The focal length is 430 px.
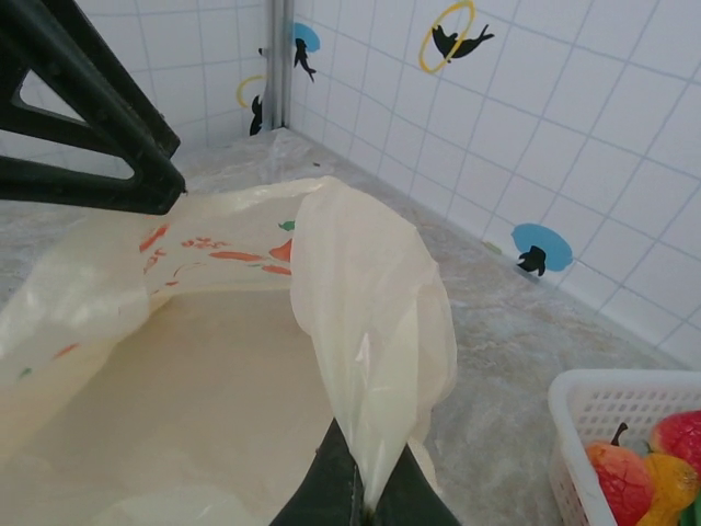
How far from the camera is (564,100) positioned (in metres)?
0.510

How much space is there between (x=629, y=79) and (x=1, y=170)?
0.548 metres

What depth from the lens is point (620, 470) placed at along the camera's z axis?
292 mm

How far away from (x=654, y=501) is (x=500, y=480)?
11.4 centimetres

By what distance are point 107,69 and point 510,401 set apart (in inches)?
17.06

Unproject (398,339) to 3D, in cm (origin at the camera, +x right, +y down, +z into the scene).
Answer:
(1.0, 1.7, 9.6)

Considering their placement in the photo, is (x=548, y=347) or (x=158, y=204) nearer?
(x=158, y=204)

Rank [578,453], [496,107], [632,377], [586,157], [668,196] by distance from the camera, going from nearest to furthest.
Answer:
[578,453] → [632,377] → [668,196] → [586,157] → [496,107]

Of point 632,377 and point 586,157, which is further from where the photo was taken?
point 586,157

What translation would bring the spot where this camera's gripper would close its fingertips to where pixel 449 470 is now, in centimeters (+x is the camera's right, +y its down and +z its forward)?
(8.2, 14.9, 28.2)

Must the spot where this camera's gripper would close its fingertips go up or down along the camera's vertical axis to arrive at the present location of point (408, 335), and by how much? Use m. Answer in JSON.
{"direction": "up", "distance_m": 0.018}

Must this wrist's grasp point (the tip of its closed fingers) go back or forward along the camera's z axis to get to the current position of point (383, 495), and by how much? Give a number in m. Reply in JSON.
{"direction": "back", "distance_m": 0.038}

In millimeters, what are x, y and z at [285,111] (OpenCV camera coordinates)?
(-141, -310, 869)

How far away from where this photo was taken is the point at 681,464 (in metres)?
0.313

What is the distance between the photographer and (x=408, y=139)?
69.5 centimetres

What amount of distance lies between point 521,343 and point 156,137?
0.448 metres

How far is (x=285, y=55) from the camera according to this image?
795 millimetres

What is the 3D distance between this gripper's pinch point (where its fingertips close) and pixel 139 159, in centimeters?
10.1

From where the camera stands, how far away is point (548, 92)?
519mm

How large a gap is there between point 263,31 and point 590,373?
751mm

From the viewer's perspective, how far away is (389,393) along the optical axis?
8.7 cm

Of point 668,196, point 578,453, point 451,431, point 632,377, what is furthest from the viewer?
point 668,196

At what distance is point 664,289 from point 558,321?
12.9cm

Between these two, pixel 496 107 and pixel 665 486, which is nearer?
pixel 665 486

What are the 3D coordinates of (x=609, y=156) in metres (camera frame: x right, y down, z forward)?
(0.300, -0.126, 0.500)

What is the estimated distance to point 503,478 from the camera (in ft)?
1.239

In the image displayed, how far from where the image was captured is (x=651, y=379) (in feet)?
1.140
